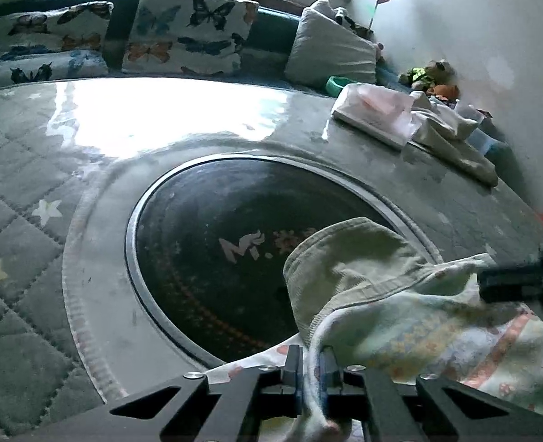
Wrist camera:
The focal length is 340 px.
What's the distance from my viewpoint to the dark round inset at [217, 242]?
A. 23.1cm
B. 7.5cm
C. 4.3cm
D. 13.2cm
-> A. 23.1cm
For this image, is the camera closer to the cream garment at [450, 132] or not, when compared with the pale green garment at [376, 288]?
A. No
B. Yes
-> A. No
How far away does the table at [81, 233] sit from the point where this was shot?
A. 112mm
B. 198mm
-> B. 198mm
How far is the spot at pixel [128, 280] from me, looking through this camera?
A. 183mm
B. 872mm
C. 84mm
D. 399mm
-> A. 183mm
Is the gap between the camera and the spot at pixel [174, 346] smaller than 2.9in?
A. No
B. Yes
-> A. No
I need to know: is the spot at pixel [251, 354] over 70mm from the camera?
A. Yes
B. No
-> A. Yes
